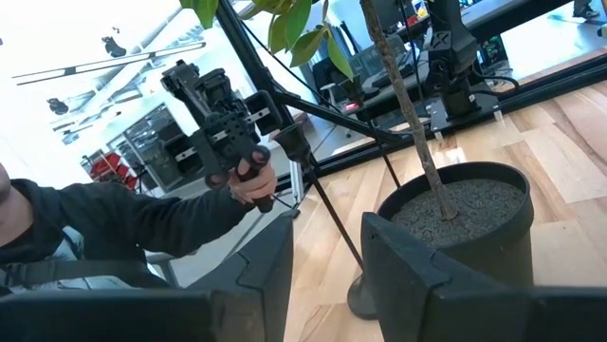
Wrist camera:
The black pot at 466,228 sits on which side of the fingers, left or right?
Right.

image from the wrist: is it up or down to get on the black pot at 466,228
Down.

How far away along the pointing direction is the black pot at 466,228 from the gripper fingertips, in inches?
About 4.3 inches.

